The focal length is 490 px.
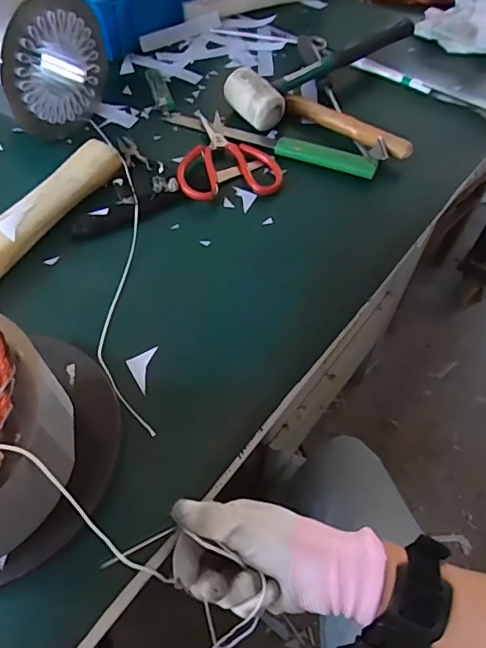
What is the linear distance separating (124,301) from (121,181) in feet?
0.484

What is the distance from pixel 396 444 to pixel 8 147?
3.101 feet

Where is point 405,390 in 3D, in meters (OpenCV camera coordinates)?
(0.380, 0.156, 1.152)

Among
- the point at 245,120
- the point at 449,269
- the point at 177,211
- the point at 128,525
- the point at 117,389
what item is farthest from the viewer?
the point at 449,269

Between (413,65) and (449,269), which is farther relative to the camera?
(449,269)

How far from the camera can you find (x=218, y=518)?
334mm

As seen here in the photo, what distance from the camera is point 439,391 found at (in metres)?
1.171

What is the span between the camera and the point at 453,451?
1096 mm

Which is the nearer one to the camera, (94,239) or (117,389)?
(117,389)

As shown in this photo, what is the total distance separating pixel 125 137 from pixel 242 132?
138 mm

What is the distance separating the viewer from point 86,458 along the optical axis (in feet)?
1.219

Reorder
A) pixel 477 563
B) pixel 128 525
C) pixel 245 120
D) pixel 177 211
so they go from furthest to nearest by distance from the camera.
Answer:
pixel 477 563, pixel 245 120, pixel 177 211, pixel 128 525

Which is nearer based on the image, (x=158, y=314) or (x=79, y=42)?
(x=158, y=314)

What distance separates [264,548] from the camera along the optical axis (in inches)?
12.69

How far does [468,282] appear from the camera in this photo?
1219 millimetres

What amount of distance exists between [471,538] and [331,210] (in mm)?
842

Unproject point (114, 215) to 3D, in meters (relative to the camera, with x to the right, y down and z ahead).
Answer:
(-0.131, -0.111, 0.502)

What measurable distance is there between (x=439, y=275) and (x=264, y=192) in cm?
84.9

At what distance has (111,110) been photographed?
0.608 meters

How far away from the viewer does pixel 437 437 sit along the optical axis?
1.111 metres

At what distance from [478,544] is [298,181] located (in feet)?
2.896

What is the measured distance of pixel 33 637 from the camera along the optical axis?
32.5 centimetres

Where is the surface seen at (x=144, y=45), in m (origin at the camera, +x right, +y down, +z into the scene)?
(-0.136, -0.384, 0.679)
